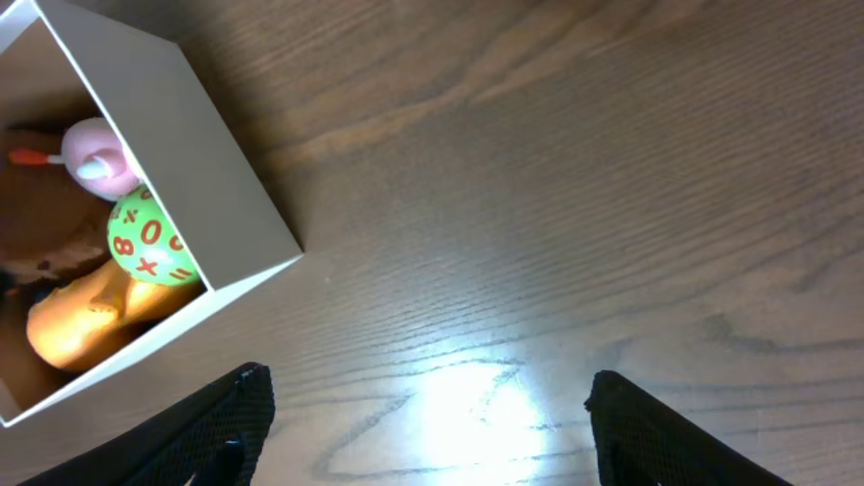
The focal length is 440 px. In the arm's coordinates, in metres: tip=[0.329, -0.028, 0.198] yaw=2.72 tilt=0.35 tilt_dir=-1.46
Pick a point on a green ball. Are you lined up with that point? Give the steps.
Green ball: pixel (151, 255)
Going straight down, the gripper lands at: (487, 254)
Offset right in the picture ≈ -0.177 m
Offset up in the picture ≈ 0.008 m
Picture right, in the arm's axes = (cos(yaw), sin(yaw)) = (cos(2.72), sin(2.72)) = (-0.912, 0.409)
Picture up, in the arm's axes = (-sin(yaw), cos(yaw)) = (-0.409, -0.912)
Move = offset right × picture right + offset up × picture up = -0.177 × (-0.912, 0.409) + 0.008 × (-0.409, -0.912) = (0.158, -0.080) m
Target = tip + move = (0.329, -0.028) + (0.158, -0.080) = (0.487, -0.108) m
Length of the move = √(0.158² + (-0.080)²) = 0.177 m
Lined up (within 0.02 m)? 0.177 ≥ 0.02, so no
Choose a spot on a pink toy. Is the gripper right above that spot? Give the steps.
Pink toy: pixel (97, 159)
Going straight down, the gripper lands at: (487, 254)
Offset right in the picture ≈ -0.251 m
Offset up in the picture ≈ 0.063 m
Picture right, in the arm's axes = (cos(yaw), sin(yaw)) = (cos(2.72), sin(2.72)) = (-0.912, 0.409)
Picture up, in the arm's axes = (-sin(yaw), cos(yaw)) = (-0.409, -0.912)
Move = offset right × picture right + offset up × picture up = -0.251 × (-0.912, 0.409) + 0.063 × (-0.409, -0.912) = (0.203, -0.160) m
Target = tip + move = (0.329, -0.028) + (0.203, -0.160) = (0.532, -0.188) m
Length of the move = √(0.203² + (-0.160)²) = 0.258 m
Lined up (within 0.02 m)? 0.258 ≥ 0.02, so no
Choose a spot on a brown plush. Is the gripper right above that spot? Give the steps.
Brown plush: pixel (51, 213)
Going straight down, the gripper lands at: (487, 254)
Offset right in the picture ≈ -0.294 m
Offset up in the picture ≈ 0.027 m
Picture right, in the arm's axes = (cos(yaw), sin(yaw)) = (cos(2.72), sin(2.72)) = (-0.912, 0.409)
Picture up, in the arm's axes = (-sin(yaw), cos(yaw)) = (-0.409, -0.912)
Move = offset right × picture right + offset up × picture up = -0.294 × (-0.912, 0.409) + 0.027 × (-0.409, -0.912) = (0.257, -0.145) m
Target = tip + move = (0.329, -0.028) + (0.257, -0.145) = (0.586, -0.173) m
Length of the move = √(0.257² + (-0.145)²) = 0.295 m
Lined up (within 0.02 m)? 0.295 ≥ 0.02, so no
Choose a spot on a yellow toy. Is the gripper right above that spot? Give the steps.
Yellow toy: pixel (83, 319)
Going straight down, the gripper lands at: (487, 254)
Offset right in the picture ≈ -0.264 m
Offset up in the picture ≈ -0.043 m
Picture right, in the arm's axes = (cos(yaw), sin(yaw)) = (cos(2.72), sin(2.72)) = (-0.912, 0.409)
Picture up, in the arm's axes = (-sin(yaw), cos(yaw)) = (-0.409, -0.912)
Move = offset right × picture right + offset up × picture up = -0.264 × (-0.912, 0.409) + (-0.043) × (-0.409, -0.912) = (0.258, -0.069) m
Target = tip + move = (0.329, -0.028) + (0.258, -0.069) = (0.587, -0.097) m
Length of the move = √(0.258² + (-0.069)²) = 0.267 m
Lined up (within 0.02 m)? 0.267 ≥ 0.02, so no
